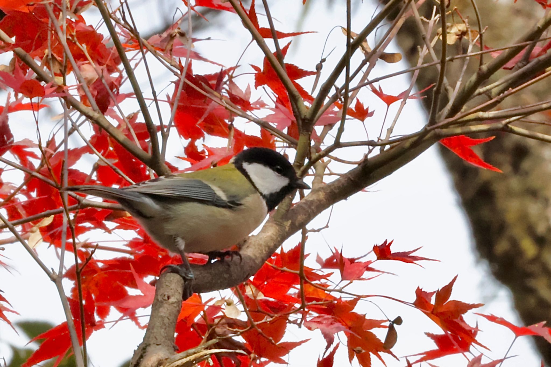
- the bird at <205, 204> span: 13.0 centimeters
- breadth of the bird at <205, 204>: 4.6 centimeters
